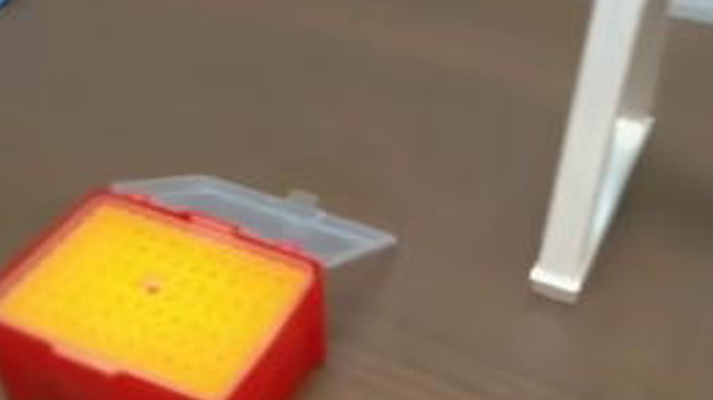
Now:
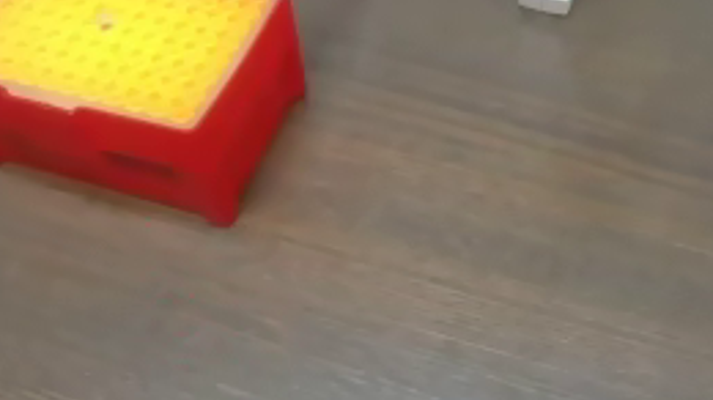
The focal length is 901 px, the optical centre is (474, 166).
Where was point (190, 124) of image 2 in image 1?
[218, 399]
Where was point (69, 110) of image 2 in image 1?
[110, 374]
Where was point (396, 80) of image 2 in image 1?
[410, 355]
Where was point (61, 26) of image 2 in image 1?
[112, 288]
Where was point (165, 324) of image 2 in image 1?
out of view
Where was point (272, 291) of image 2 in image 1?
out of view
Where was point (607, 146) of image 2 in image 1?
out of view
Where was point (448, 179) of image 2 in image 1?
out of view
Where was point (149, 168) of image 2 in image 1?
out of view
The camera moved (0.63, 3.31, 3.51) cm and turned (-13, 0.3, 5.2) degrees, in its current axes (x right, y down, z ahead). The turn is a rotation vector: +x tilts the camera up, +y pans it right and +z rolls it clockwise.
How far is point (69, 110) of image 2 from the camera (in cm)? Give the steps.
Match in image 1: (110, 374)
Lens distortion: small
Without the rotation = (110, 374) rotated by (13, -0.3, -5.2) degrees = (126, 198)
Parallax in y = 198 - 110 = 88 px
Pixels from centre = 198 - 166 = 32 px
Depth = (focal length * move down - pixels from centre * move ahead) / parallax = (901 * 3.31 - 32 * 3.51) / 88 = (2982.31 - 112.32) / 88 = 2869.99 / 88 = 32.6 cm
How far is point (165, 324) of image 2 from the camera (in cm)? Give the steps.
Match in image 1: out of view, so can't triangulate
Depth by eye: about 32.9 cm
